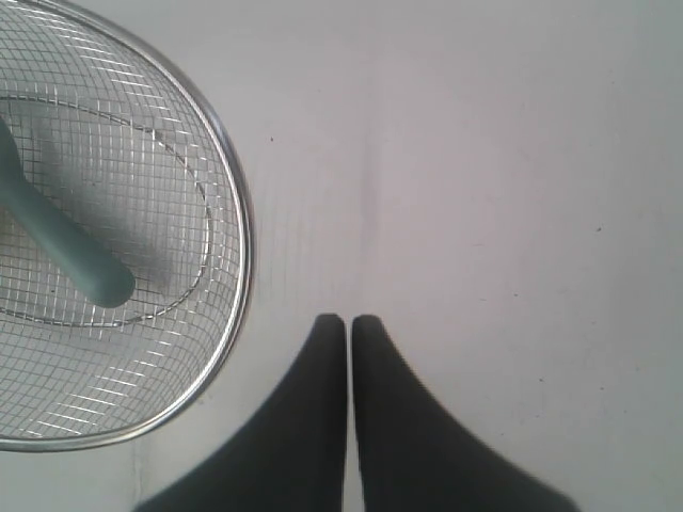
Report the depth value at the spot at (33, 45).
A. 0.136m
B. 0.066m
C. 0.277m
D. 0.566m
C.
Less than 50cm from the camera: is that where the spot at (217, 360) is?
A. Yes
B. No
A.
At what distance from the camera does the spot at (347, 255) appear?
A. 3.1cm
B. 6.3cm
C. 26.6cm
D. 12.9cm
C.
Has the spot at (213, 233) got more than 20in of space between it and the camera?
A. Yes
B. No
B.
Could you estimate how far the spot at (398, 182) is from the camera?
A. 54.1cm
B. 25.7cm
B.
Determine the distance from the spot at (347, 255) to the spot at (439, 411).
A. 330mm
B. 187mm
B.
